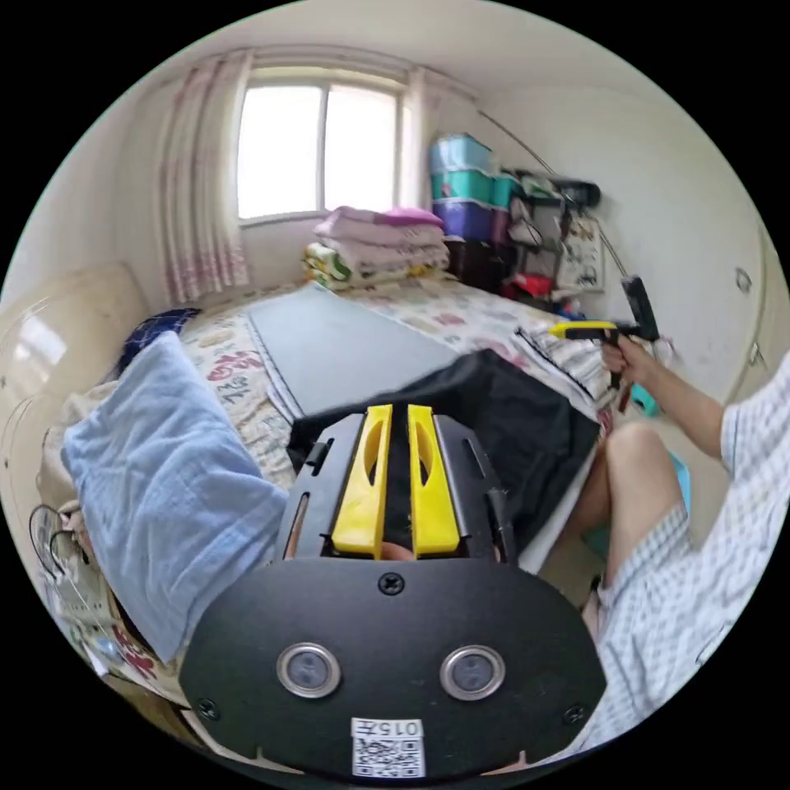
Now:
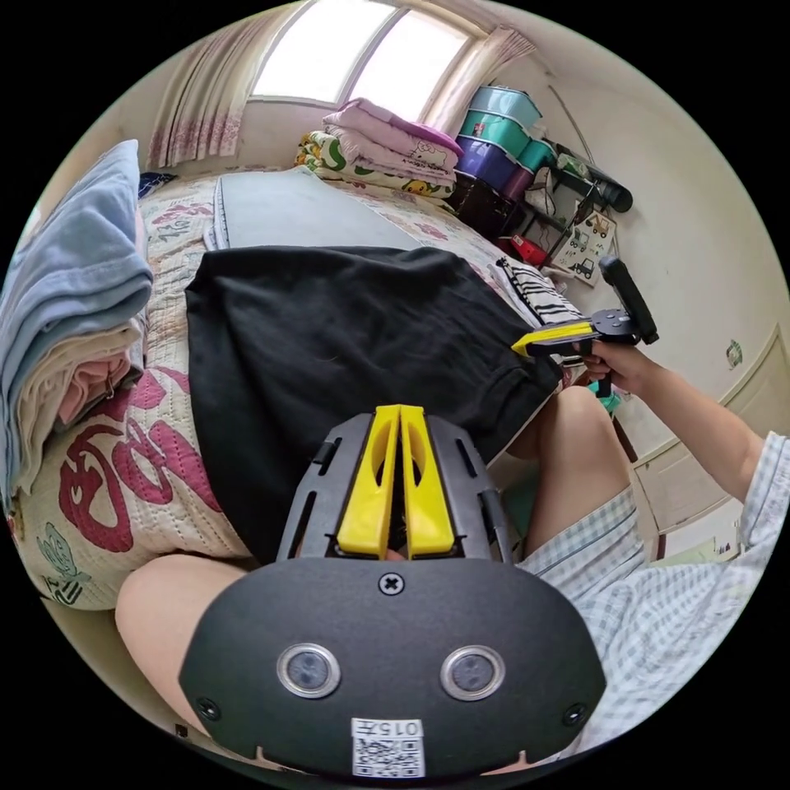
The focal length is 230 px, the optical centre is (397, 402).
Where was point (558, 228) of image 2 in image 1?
[550, 250]
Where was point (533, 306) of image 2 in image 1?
[559, 364]
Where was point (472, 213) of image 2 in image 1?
[472, 271]
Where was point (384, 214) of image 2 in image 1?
[405, 320]
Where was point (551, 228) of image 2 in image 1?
[544, 252]
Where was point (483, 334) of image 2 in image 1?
[523, 431]
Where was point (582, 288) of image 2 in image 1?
[594, 297]
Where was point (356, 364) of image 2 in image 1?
hidden
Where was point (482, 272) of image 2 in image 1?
[506, 348]
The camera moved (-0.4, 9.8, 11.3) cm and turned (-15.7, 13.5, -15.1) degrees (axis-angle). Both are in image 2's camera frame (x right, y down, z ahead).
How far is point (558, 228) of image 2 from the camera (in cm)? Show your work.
Match in image 1: (550, 250)
Lens distortion: too large to triangulate
Depth ~ 139.5 cm
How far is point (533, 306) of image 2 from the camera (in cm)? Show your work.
Match in image 1: (559, 364)
Lens distortion: too large to triangulate
Depth ~ 55.8 cm
